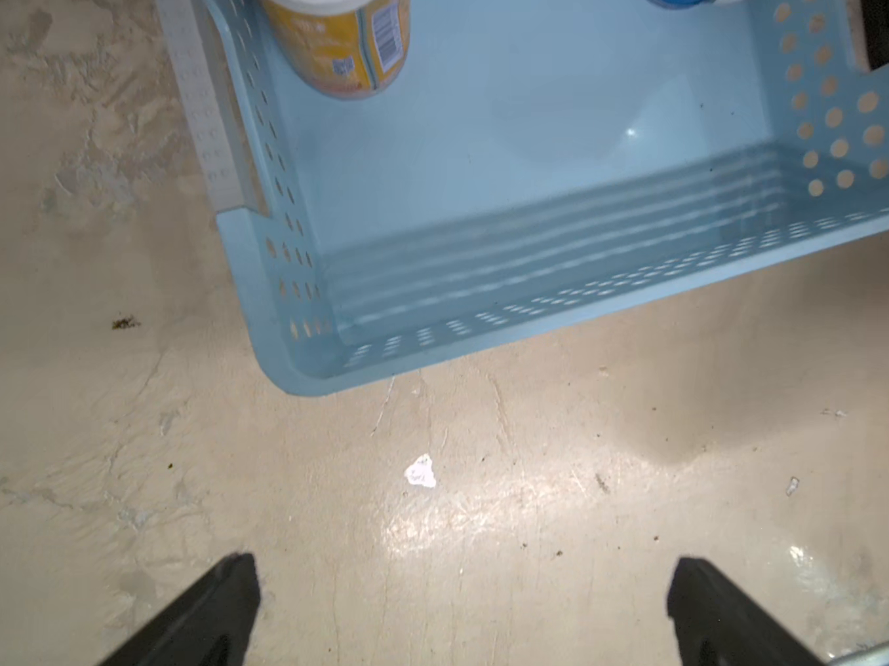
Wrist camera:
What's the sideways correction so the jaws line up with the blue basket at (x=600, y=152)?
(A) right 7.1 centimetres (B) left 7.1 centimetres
A
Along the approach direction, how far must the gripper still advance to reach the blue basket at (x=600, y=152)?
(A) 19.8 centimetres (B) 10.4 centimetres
A
